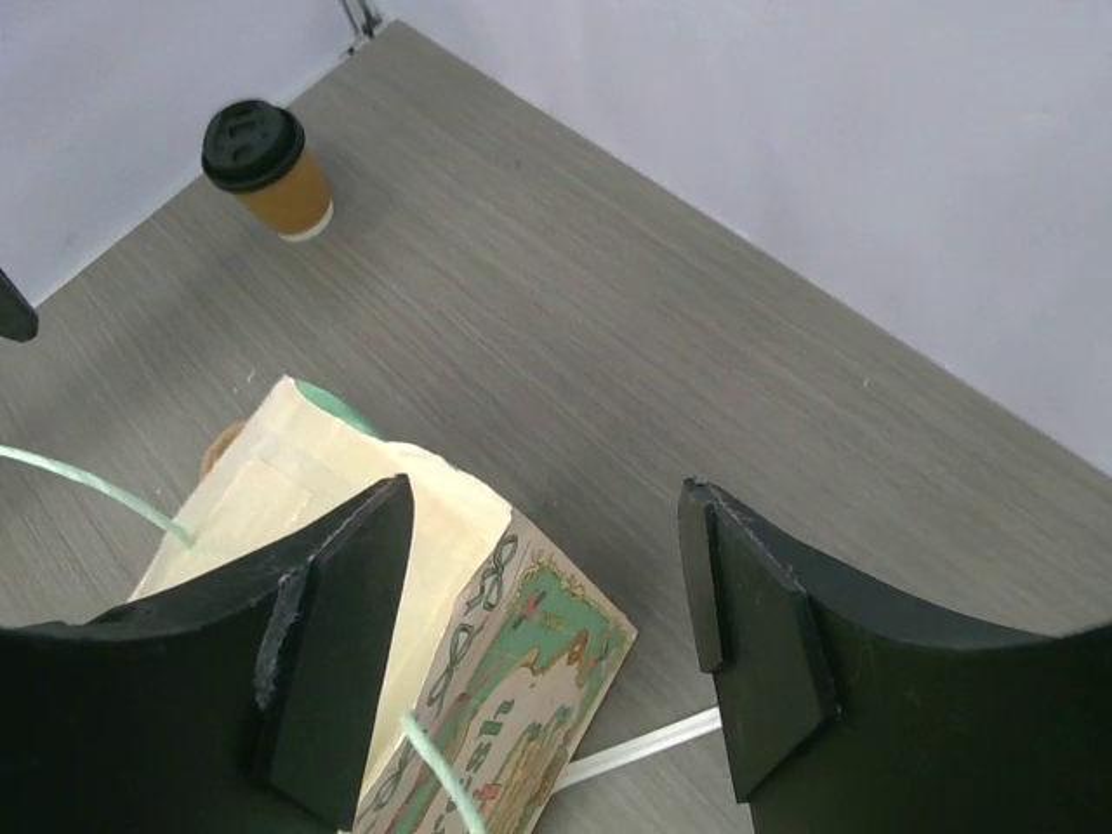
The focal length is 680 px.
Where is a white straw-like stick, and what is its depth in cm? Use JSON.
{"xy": [685, 730], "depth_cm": 42.6}
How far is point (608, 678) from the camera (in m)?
0.425
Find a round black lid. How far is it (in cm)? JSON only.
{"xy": [252, 146], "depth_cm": 54.6}
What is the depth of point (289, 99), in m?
0.739
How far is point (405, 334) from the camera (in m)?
0.574
